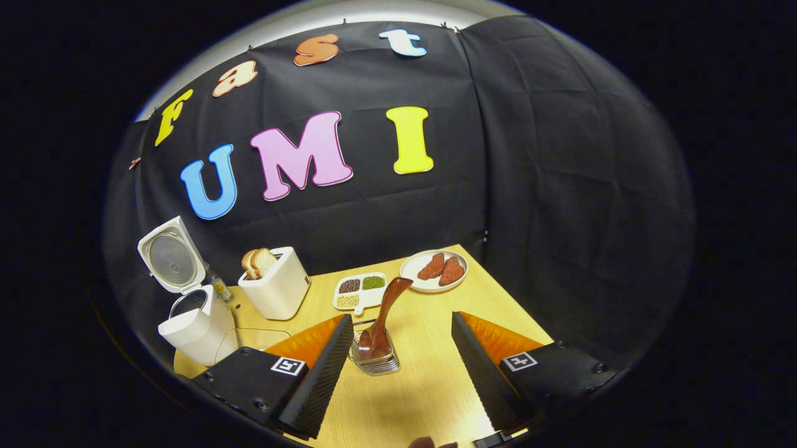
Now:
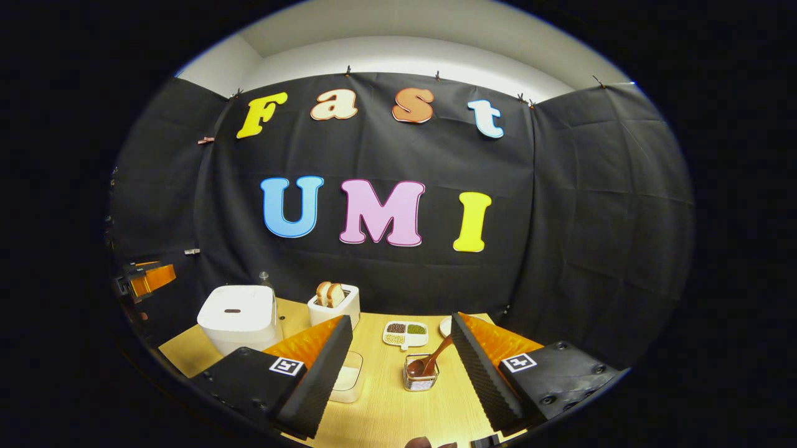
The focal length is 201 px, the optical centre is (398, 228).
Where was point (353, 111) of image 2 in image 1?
[253, 74]
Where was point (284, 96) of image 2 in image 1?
[190, 92]
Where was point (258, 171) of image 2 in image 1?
[176, 165]
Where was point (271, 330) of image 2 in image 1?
[207, 320]
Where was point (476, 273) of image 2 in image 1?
[434, 196]
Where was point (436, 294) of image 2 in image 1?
[392, 232]
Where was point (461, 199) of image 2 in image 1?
[389, 116]
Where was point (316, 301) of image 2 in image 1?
[246, 276]
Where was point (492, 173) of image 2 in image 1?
[422, 87]
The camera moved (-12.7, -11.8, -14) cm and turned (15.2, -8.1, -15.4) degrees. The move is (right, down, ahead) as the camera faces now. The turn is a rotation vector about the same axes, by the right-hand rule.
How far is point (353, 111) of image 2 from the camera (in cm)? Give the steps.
In image 1: (253, 74)
Lens distortion: too large to triangulate
Estimated depth ≈ 84.0 cm
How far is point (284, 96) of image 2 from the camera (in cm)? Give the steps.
In image 1: (190, 92)
Lens distortion: too large to triangulate
Estimated depth ≈ 76.9 cm
